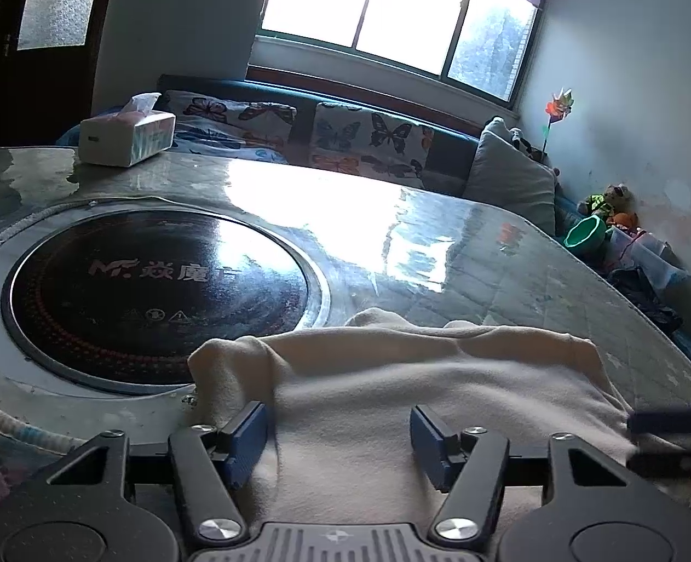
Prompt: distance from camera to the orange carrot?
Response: I don't see any orange carrot in this image.

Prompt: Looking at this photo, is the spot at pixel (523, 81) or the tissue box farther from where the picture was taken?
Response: The spot at pixel (523, 81).

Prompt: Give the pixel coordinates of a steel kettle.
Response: I can't spot any steel kettle.

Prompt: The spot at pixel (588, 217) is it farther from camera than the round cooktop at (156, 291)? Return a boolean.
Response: True

